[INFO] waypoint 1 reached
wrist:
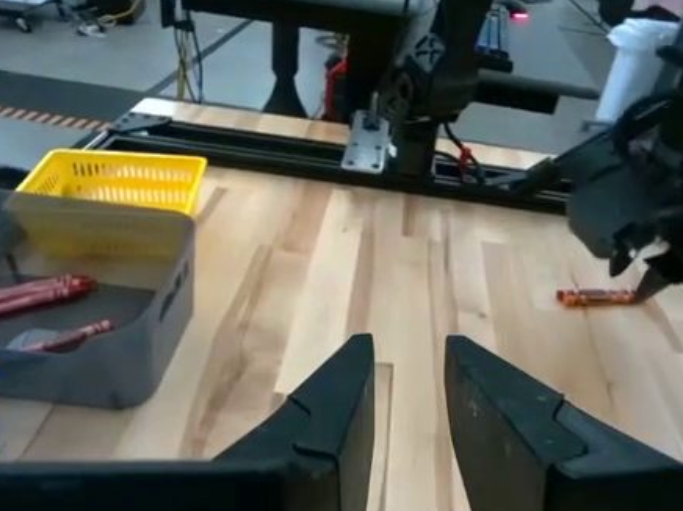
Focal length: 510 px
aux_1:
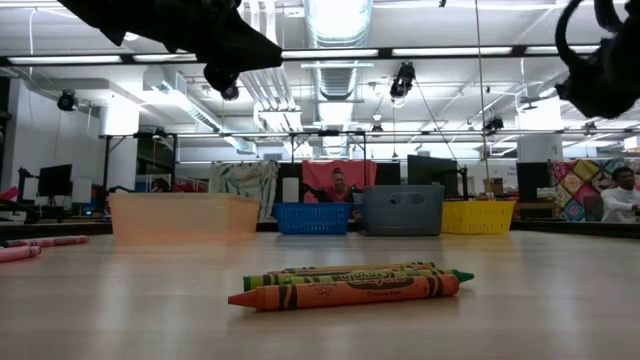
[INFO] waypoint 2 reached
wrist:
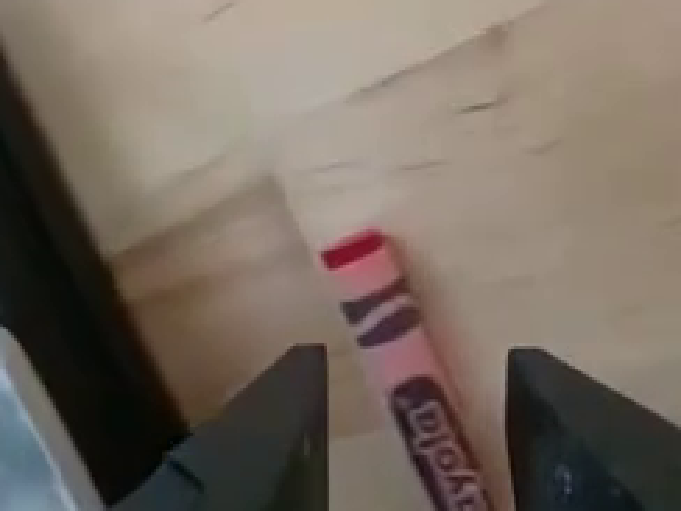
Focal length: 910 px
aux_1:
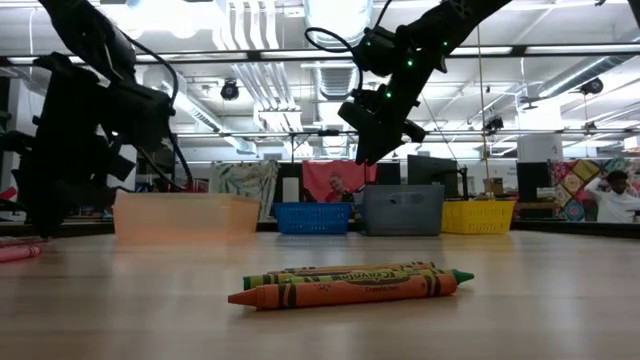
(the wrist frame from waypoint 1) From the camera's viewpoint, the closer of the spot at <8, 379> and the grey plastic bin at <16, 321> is the spot at <8, 379>.
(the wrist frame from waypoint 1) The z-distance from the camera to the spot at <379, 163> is 0.63 metres.
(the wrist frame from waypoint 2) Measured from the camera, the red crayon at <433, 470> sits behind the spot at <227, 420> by 0.04 metres.
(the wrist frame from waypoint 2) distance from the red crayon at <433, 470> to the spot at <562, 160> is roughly 0.05 metres
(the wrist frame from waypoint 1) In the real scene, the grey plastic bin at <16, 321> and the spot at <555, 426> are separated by 0.44 metres, point to point.
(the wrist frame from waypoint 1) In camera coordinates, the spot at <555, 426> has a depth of 0.06 metres.
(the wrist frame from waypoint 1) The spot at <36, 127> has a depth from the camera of 2.50 metres.
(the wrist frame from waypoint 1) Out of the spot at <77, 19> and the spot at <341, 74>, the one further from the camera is the spot at <77, 19>.
